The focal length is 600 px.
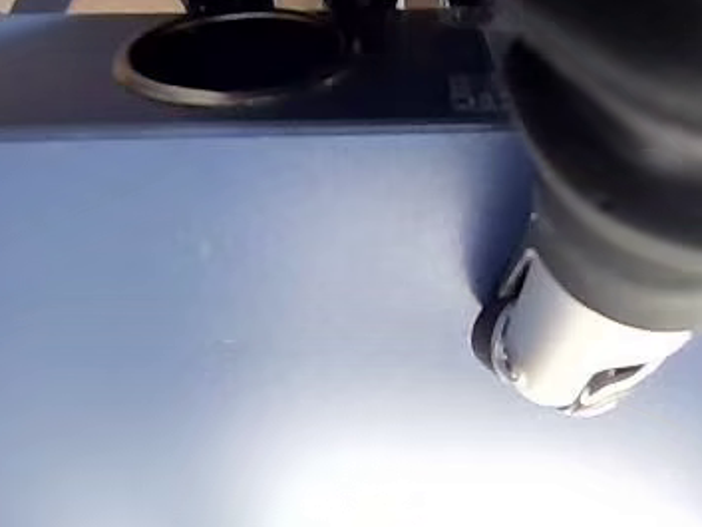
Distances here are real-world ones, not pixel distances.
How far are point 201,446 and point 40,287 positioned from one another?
0.190ft

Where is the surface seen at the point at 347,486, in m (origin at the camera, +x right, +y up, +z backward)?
(-0.001, -0.060, -0.165)

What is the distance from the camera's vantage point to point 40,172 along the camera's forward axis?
0.325 ft

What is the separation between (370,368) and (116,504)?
0.321 feet

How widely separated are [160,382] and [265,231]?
0.172ft

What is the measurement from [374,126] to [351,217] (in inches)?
0.70

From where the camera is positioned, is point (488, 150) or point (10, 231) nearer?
point (488, 150)

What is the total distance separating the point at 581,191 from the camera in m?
0.06

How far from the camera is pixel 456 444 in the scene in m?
0.14

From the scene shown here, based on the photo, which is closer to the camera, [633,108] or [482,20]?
[633,108]

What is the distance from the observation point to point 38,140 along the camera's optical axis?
95 mm

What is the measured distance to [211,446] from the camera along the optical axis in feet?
0.51

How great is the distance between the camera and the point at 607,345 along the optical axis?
79mm

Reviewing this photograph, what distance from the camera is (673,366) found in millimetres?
125

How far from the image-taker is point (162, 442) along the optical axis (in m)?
0.15

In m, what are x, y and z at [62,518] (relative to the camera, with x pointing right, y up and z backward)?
(-0.080, -0.072, -0.188)

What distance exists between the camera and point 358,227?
10.0 cm

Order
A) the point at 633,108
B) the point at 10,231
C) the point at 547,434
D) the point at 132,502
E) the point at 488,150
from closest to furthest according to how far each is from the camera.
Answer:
the point at 633,108, the point at 488,150, the point at 10,231, the point at 547,434, the point at 132,502

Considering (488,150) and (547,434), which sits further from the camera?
(547,434)

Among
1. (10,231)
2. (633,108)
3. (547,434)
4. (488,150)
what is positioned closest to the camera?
(633,108)

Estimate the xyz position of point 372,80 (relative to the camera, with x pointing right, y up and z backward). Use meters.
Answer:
(0.003, 0.027, -0.090)

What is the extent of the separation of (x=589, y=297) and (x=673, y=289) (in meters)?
0.01

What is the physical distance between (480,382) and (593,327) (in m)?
0.05
